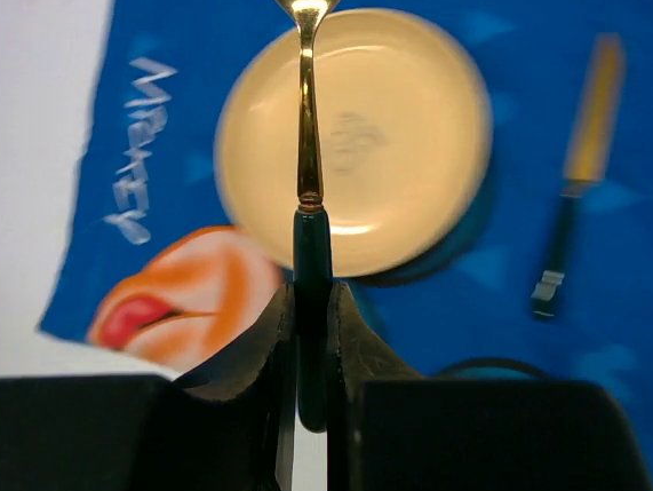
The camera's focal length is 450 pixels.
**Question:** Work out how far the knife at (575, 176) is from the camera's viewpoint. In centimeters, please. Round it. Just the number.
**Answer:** 29

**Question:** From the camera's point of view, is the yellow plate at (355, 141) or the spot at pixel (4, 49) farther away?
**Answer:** spot at pixel (4, 49)

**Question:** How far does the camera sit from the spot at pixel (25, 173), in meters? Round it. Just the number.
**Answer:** 0.47

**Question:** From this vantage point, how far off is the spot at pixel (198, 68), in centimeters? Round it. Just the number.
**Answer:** 41

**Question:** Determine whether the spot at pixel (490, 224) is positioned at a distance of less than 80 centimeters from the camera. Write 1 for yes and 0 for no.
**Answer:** 1

